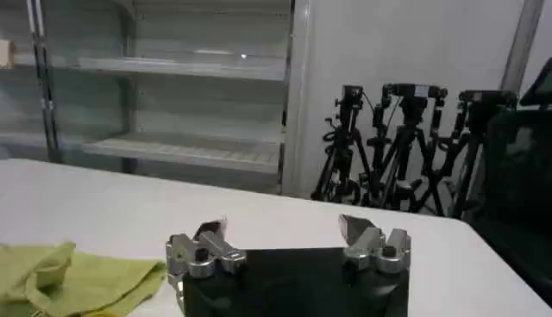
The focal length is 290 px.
Depth reading at pixel (511, 243)? Report lengths in m.
0.68 m.

From where the camera is, is pixel (448, 199) the more distant one compared to pixel (473, 127)?
Yes.

Estimate the distance from the camera to pixel (273, 136). Report lengths in m.
1.52 m.

Range to pixel (278, 108)? Report lengths in m.
1.48 m.

Range to pixel (141, 44)? Report lengths in m.
1.53 m.

Work out how far pixel (273, 136) is from pixel (511, 243). Report lengths in m.
1.08 m.

What's the camera depth reading for pixel (157, 132)? Report lengths in m.
1.62 m.

